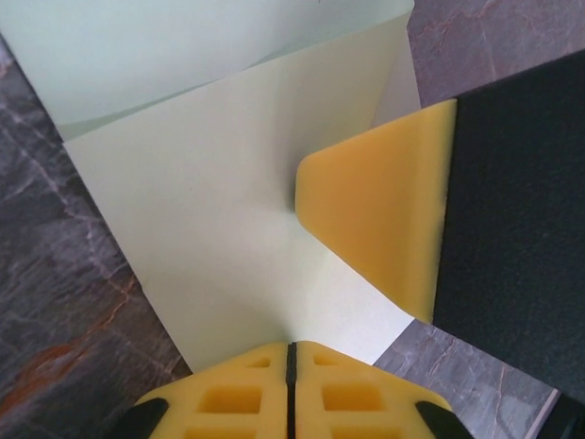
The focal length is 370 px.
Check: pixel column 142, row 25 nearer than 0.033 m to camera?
No
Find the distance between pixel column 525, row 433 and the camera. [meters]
Roughly 0.221 m
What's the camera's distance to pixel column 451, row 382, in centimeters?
Roughly 15.4 cm
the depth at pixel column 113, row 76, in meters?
Roughly 0.062 m
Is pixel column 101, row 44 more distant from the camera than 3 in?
No
